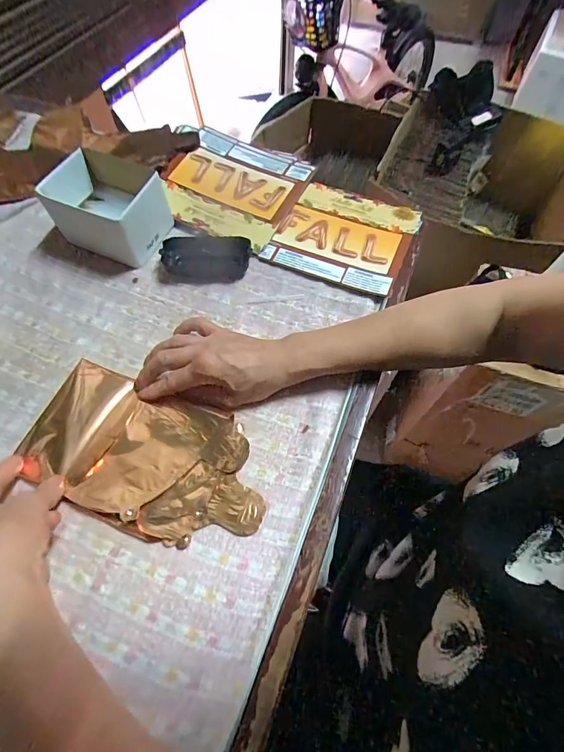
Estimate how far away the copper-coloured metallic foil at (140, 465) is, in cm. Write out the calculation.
Endpoints: (34, 422), (265, 511)
Real size: about 24.4 cm
Size in the image = sqrt((265 - 34)^2 + (511 - 422)^2) = 248 px
Focal length: about 380 px
Depth = focal length * real size / size in the image = 380 * 24.4 / 248 = 37.4 cm
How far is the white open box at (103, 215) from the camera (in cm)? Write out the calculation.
Endpoints: (42, 179), (172, 229)
Real size: about 17.6 cm
Size in the image = sqrt((172 - 42)^2 + (229 - 179)^2) = 139 px
Depth = focal length * real size / size in the image = 380 * 17.6 / 139 = 48.1 cm
